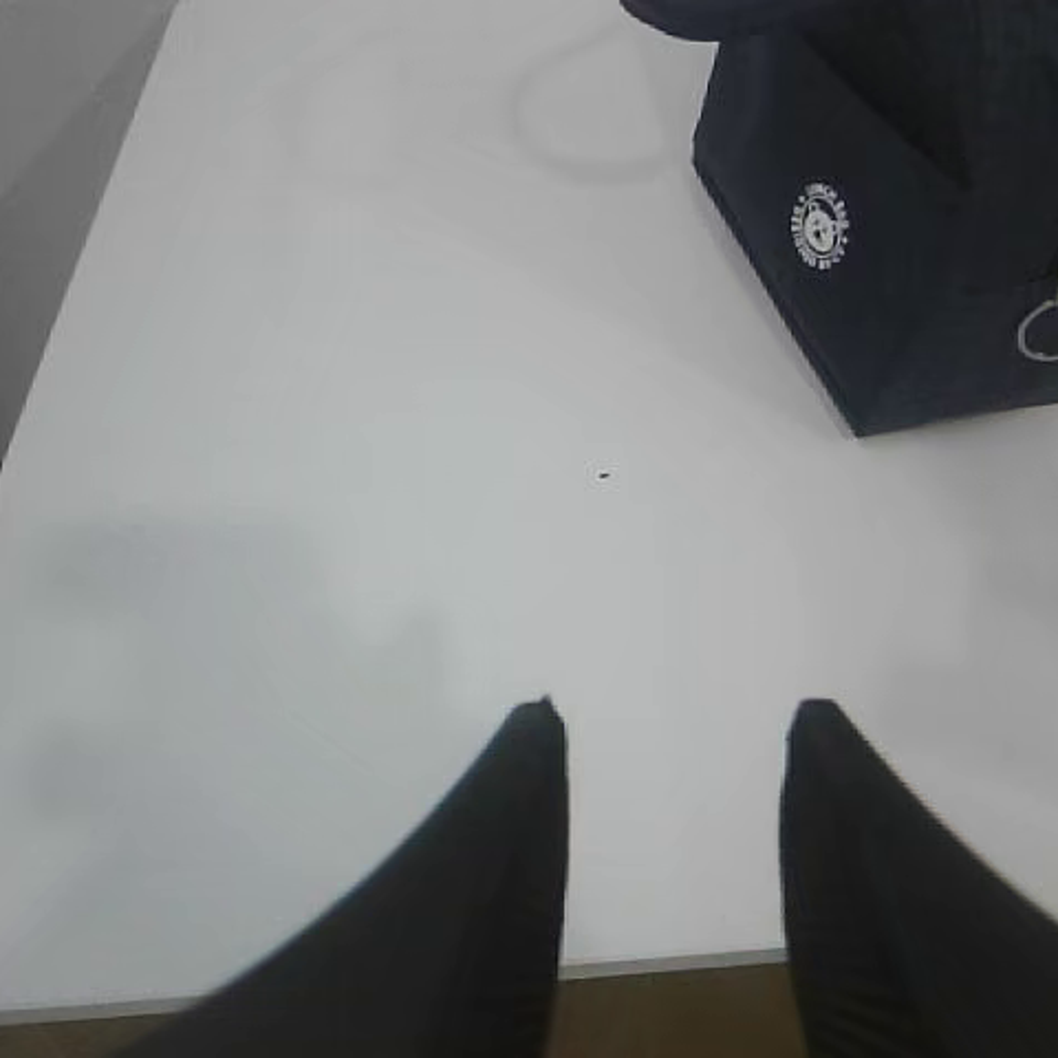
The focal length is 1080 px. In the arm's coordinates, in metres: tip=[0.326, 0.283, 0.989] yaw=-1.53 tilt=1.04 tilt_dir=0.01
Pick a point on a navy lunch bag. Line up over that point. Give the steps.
Navy lunch bag: at (942, 199)
Where the gripper would land: below the picture
Offset right in the picture ≈ 0.102 m
Offset up in the picture ≈ 0.269 m
Picture right, in the arm's axes = (cos(yaw), sin(yaw)) = (cos(-1.53), sin(-1.53)) = (0.041, -0.999)
Picture up, in the arm's axes = (-sin(yaw), cos(yaw)) = (0.999, 0.041)
Move = offset right · picture right + offset up · picture up = 0.102 · (0.041, -0.999) + 0.269 · (0.999, 0.041) = (0.273, -0.091) m
Target = tip + move = (0.326, 0.283) + (0.273, -0.091) = (0.599, 0.192) m
Length of the move = √(0.273² + (-0.091)²) = 0.288 m
Lined up to begin with (within 0.02 m)? 0.288 ≥ 0.02, so no
